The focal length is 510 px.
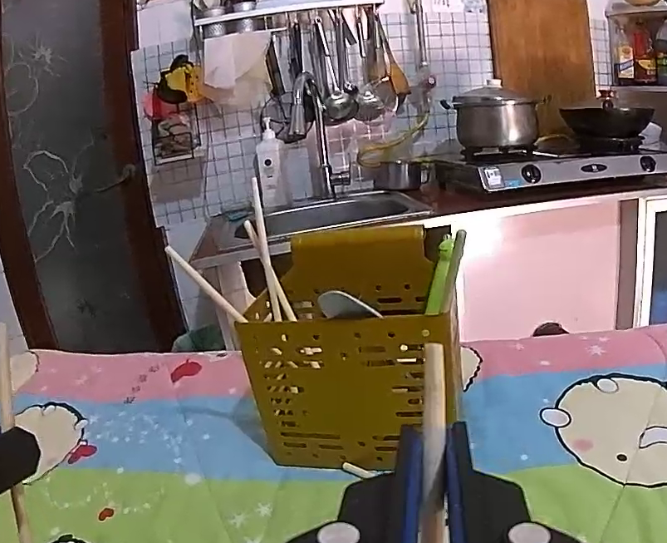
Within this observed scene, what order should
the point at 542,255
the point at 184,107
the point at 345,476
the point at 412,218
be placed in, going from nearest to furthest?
1. the point at 345,476
2. the point at 412,218
3. the point at 542,255
4. the point at 184,107

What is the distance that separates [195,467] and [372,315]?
0.677 ft

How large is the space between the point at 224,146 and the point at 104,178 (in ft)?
1.411

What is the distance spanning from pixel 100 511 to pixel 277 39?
56.82 inches

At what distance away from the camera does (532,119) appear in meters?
1.312

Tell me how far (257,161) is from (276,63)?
321mm

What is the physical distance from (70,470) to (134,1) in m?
1.531

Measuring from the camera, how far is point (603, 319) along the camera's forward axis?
141.0 cm

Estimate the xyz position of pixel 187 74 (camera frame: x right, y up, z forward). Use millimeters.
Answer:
(-442, 567, 1376)

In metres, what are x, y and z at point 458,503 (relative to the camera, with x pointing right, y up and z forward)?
(0.022, -0.042, 0.084)

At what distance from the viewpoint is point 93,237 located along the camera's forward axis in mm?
1638

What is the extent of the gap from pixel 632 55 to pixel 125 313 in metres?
2.129

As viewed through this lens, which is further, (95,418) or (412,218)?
(412,218)

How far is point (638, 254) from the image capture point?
4.234 feet

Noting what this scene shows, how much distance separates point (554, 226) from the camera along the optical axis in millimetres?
1283

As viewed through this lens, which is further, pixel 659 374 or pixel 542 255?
pixel 542 255

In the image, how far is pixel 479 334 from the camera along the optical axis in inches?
52.91

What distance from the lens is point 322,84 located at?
59.44 inches

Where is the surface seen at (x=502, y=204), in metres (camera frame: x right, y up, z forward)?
(0.411, 0.169, 1.201)

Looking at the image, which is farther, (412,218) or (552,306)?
(552,306)

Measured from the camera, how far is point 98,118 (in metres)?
1.532

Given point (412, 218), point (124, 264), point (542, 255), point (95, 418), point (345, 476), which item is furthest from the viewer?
point (124, 264)

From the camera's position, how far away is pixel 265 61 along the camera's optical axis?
1.446 metres
